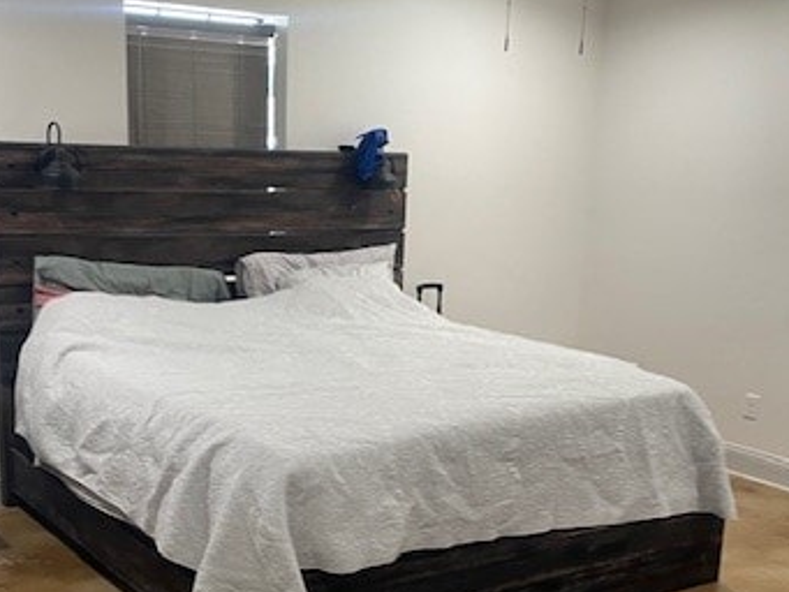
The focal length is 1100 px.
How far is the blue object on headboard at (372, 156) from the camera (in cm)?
516.0
